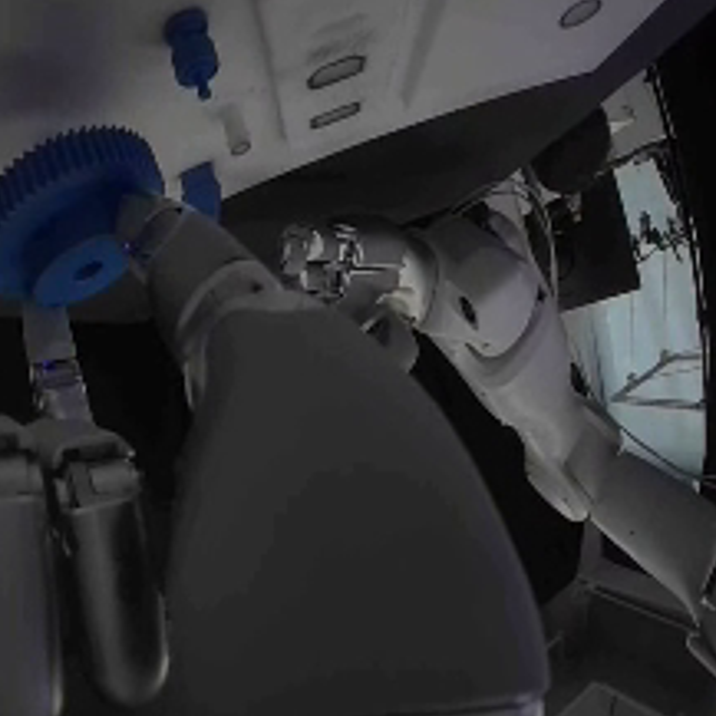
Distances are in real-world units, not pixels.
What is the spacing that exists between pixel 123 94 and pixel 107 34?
3.3 cm

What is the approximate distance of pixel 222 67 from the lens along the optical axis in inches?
5.87

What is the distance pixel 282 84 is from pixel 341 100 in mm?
43

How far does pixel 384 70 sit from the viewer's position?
0.192 meters

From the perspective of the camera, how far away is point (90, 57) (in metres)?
0.107

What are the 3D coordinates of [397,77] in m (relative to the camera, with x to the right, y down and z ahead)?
(0.026, -0.109, 0.212)

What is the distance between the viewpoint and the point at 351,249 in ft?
1.050

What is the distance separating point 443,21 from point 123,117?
13.2 cm

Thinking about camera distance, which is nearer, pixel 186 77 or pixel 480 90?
pixel 186 77

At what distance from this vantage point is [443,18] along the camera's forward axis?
16.6 cm

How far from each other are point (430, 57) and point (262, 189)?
0.153 m

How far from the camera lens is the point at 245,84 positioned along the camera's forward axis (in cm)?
16.7

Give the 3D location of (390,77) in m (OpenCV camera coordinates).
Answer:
(0.022, -0.104, 0.204)

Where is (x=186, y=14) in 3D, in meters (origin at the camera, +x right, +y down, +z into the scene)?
(-0.044, -0.083, 0.112)

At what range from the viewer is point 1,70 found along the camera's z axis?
0.088 m

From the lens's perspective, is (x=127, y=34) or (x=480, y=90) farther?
(x=480, y=90)

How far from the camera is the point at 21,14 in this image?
0.077 metres

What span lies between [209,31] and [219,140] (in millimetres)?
82

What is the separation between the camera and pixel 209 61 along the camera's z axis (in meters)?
0.117

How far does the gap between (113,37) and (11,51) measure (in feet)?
0.101
